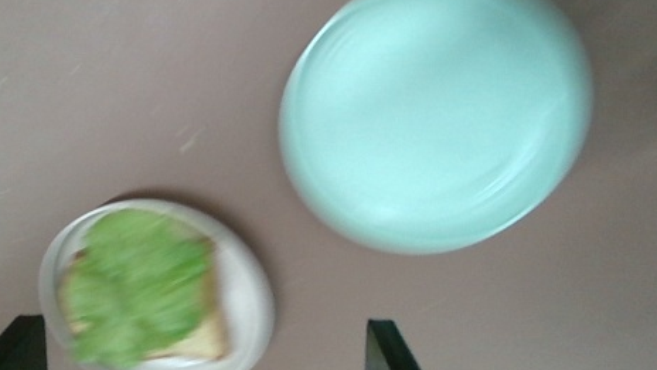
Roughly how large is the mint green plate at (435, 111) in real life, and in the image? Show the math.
Actual span: about 21.8 cm
Edge pixels: (325, 220), (546, 0)
Span in pixels = sqrt((546 - 325)^2 + (220 - 0)^2) = 312 px
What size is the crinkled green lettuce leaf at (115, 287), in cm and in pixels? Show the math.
Actual span: about 12.2 cm
Edge pixels: (66, 284), (201, 293)
Span in pixels = sqrt((201 - 66)^2 + (293 - 284)^2) = 135 px
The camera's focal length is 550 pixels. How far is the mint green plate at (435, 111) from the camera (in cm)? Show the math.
Depth = focal length * actual span / span in pixels = 550 * 21.8 / 312 = 38.4 cm
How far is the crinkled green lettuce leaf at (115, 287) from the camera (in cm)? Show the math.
Depth = focal length * actual span / span in pixels = 550 * 12.2 / 135 = 49.7 cm
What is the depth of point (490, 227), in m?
0.404
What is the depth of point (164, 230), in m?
0.458
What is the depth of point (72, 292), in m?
0.485
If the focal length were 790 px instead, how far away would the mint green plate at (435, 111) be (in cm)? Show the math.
Depth = focal length * actual span / span in pixels = 790 * 21.8 / 312 = 55.2 cm
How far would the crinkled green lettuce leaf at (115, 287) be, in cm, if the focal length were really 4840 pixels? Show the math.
Depth = focal length * actual span / span in pixels = 4840 * 12.2 / 135 = 437.4 cm
